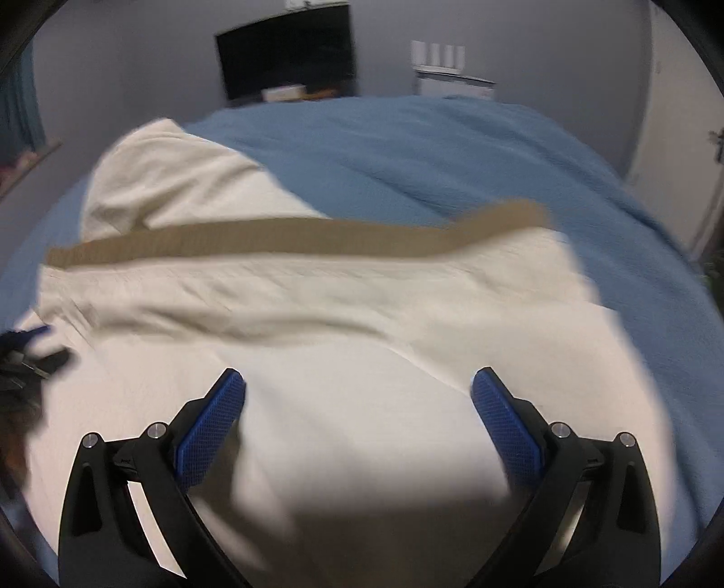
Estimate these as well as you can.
Euclidean the spot at pixel [475, 69]–the spot at pixel [409, 133] (cm)	121.0
Euclidean the spot at pixel [461, 105]–the spot at pixel [420, 153] (cm)	28.7
Euclidean the spot at pixel [585, 204]–the spot at pixel [578, 264] (cm)	10.1
lens-to-spot at pixel [461, 105] distance (cm)	45.4
the spot at pixel [578, 264] camera distance (cm)	17.7
the spot at pixel [475, 69] depth (from camera) (cm)	98.4
